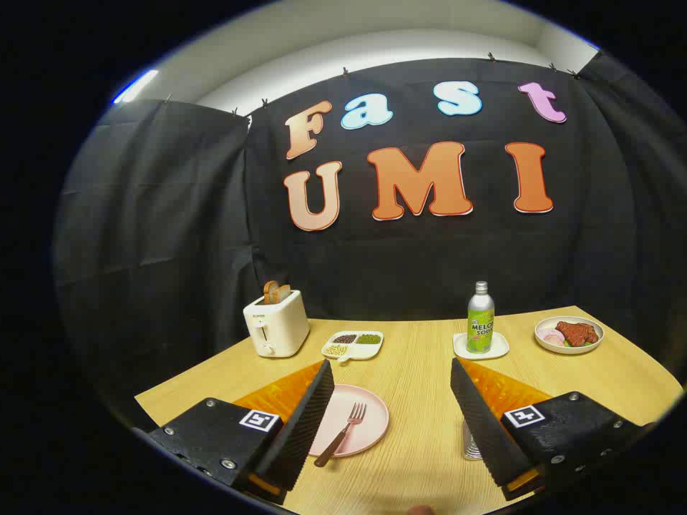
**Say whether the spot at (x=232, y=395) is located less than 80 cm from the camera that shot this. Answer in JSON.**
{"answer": true}

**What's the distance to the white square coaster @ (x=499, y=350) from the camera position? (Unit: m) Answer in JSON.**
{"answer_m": 0.410}

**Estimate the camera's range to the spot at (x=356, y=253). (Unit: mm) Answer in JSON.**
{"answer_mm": 877}

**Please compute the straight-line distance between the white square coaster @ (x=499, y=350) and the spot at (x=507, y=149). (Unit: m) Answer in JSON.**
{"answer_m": 0.737}

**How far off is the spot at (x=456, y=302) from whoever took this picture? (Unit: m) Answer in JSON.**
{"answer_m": 0.735}

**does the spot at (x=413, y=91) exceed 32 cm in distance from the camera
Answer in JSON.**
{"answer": true}

